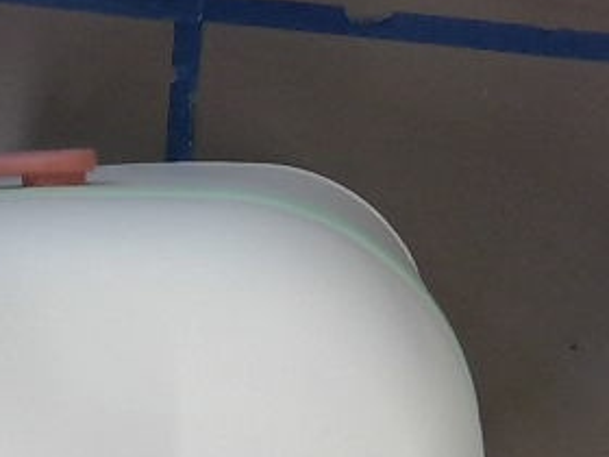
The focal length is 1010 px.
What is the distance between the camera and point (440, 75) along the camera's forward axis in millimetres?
361

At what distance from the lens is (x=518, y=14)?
14.07 inches

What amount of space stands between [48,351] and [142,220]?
1.23 inches

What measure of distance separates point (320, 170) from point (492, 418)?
11.4 cm

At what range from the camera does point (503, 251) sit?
368 mm

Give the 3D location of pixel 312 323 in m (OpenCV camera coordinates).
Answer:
(0.001, 0.018, 0.193)

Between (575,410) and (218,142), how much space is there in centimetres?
16.6

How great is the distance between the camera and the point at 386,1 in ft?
1.18

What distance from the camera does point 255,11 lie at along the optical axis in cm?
36.2

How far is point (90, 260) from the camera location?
0.20 meters

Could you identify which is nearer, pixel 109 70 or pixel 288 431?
pixel 288 431

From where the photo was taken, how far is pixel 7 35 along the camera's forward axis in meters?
0.37

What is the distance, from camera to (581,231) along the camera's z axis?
36.6 centimetres

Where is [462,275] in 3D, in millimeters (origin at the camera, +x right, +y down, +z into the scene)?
(58, 17, 370)

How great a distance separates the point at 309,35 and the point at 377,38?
2.4 cm

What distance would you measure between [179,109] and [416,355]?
0.19 meters

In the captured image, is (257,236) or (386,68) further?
(386,68)

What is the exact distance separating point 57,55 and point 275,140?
3.26 inches

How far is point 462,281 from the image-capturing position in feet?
1.22

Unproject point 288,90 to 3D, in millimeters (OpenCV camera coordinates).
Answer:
(-6, -49, 365)
